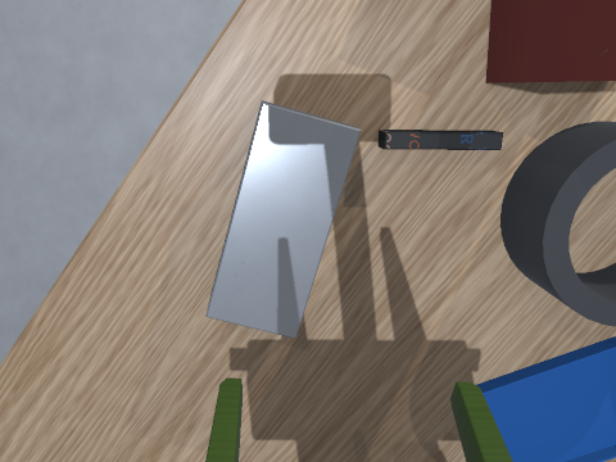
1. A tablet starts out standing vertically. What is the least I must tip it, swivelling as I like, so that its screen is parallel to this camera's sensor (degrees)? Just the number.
74
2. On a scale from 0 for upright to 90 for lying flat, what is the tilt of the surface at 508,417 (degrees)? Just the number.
90
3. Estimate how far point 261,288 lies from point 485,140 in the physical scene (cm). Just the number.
14.1
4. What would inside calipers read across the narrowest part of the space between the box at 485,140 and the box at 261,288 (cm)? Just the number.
1.7
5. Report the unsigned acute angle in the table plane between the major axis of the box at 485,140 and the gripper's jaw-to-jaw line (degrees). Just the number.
0
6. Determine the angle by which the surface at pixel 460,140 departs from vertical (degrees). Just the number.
88
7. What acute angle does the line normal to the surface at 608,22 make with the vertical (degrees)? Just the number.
90
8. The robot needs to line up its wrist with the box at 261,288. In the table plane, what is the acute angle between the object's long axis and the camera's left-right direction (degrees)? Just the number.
74
